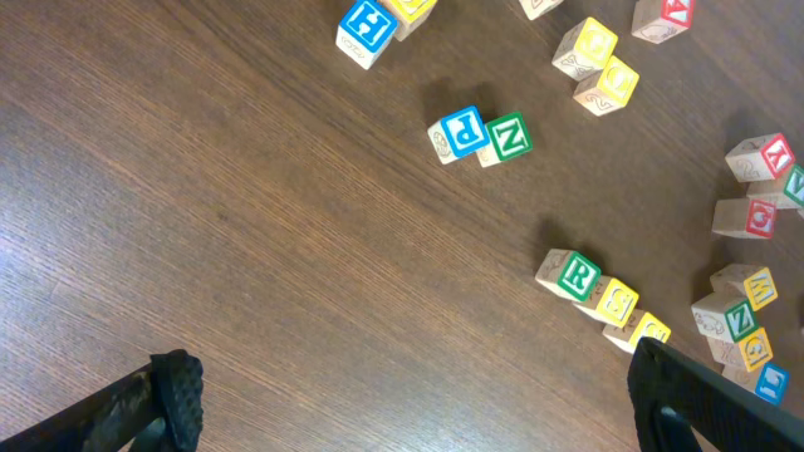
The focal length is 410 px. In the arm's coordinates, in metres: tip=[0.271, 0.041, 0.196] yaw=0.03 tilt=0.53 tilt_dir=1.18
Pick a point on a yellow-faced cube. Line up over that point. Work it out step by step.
Yellow-faced cube: pixel (604, 92)
Going straight down, the gripper lands at: (334, 278)
Offset right in the image ≈ 0.204 m
Offset up in the image ≈ 0.145 m
Image right, in the arm's axes = (cos(yaw), sin(yaw)) = (cos(0.03), sin(0.03)) = (1.000, 0.030)
Image up, in the arm's axes = (-sin(yaw), cos(yaw)) = (-0.030, 1.000)
Move = offset right × image right + offset up × image up = 0.204 × (1.000, 0.030) + 0.145 × (-0.030, 1.000) = (0.200, 0.151) m
Target = tip + move = (0.271, 0.041) + (0.200, 0.151) = (0.471, 0.192) m
Distance to move = √(0.200² + 0.151²) = 0.251 m
Lined up before moving (within 0.02 m)? 0.251 ≥ 0.02, so no
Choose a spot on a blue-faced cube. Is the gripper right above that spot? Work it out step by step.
Blue-faced cube: pixel (459, 133)
Going straight down, the gripper lands at: (334, 278)
Offset right in the image ≈ 0.083 m
Offset up in the image ≈ 0.105 m
Image right, in the arm's axes = (cos(yaw), sin(yaw)) = (cos(0.03), sin(0.03)) = (1.000, 0.030)
Image up, in the arm's axes = (-sin(yaw), cos(yaw)) = (-0.030, 1.000)
Move = offset right × image right + offset up × image up = 0.083 × (1.000, 0.030) + 0.105 × (-0.030, 1.000) = (0.080, 0.107) m
Target = tip + move = (0.271, 0.041) + (0.080, 0.107) = (0.351, 0.148) m
Distance to move = √(0.080² + 0.107²) = 0.134 m
Lined up (within 0.02 m)? 0.134 ≥ 0.02, so no
